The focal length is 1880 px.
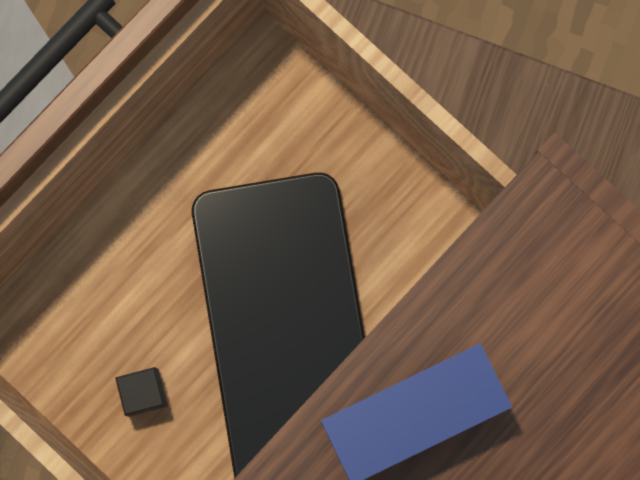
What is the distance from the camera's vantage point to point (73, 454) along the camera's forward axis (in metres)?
0.899

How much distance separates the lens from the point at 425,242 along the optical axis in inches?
37.53

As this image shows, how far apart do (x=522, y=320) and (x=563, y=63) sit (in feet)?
3.947

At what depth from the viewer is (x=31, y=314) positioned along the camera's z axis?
3.115ft

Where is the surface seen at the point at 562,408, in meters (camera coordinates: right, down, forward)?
(0.105, 0.073, 0.812)

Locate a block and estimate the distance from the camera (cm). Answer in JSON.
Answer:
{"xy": [141, 392], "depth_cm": 92.2}

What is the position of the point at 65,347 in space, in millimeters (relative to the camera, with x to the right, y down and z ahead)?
(-128, 54, 947)

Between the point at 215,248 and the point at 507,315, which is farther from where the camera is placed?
the point at 215,248

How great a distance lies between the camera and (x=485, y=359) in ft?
2.577

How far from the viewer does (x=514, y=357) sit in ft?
2.674

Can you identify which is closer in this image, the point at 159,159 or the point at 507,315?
the point at 507,315

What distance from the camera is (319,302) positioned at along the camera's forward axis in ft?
3.089

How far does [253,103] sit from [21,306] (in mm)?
157

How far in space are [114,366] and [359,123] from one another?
0.175 metres

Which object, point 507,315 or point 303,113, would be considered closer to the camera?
point 507,315

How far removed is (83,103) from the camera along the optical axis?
2.763 ft

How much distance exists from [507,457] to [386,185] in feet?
0.644

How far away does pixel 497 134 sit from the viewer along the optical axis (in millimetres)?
1110
